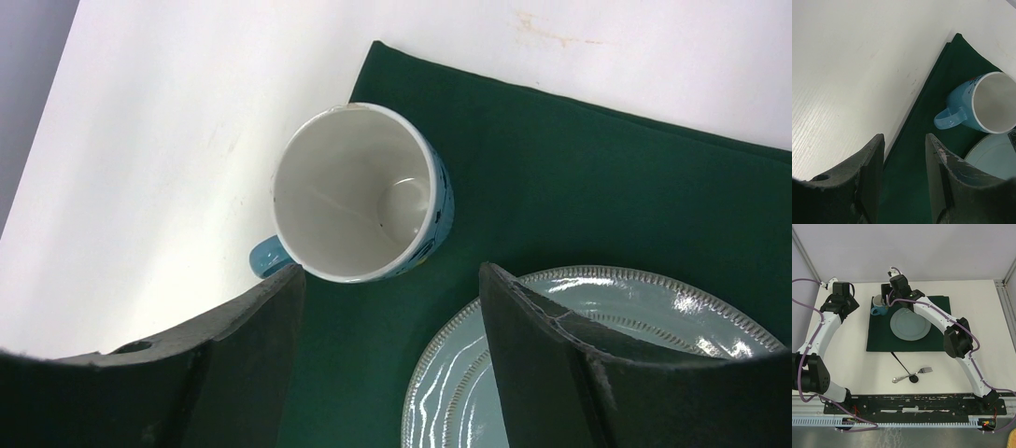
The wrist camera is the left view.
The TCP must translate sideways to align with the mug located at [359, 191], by 2.0 cm left.
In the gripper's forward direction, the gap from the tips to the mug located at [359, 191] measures 9.4 cm.
